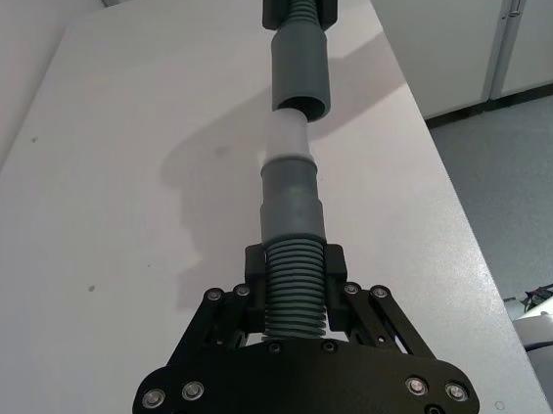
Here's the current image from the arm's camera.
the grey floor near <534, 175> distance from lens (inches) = 44
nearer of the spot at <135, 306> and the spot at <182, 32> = spot at <135, 306>
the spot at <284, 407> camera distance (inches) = 4
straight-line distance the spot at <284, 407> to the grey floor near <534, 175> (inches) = 50
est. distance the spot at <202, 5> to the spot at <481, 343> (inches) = 27
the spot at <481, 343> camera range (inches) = 9
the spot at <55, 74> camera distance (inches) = 25
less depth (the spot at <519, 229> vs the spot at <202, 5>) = spot at <202, 5>
